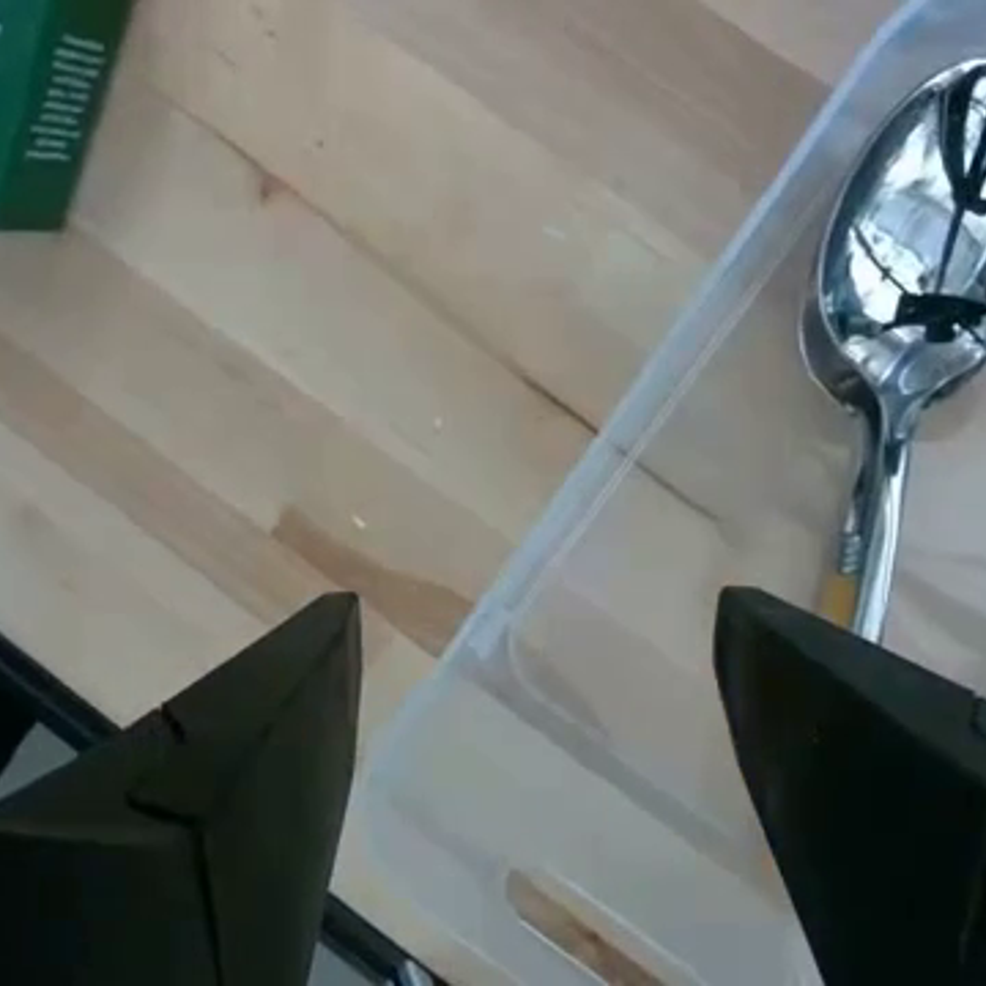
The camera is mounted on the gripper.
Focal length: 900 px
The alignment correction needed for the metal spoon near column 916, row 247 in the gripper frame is 8.0 cm to the right and 3.8 cm up.
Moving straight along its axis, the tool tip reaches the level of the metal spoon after 9.3 cm.
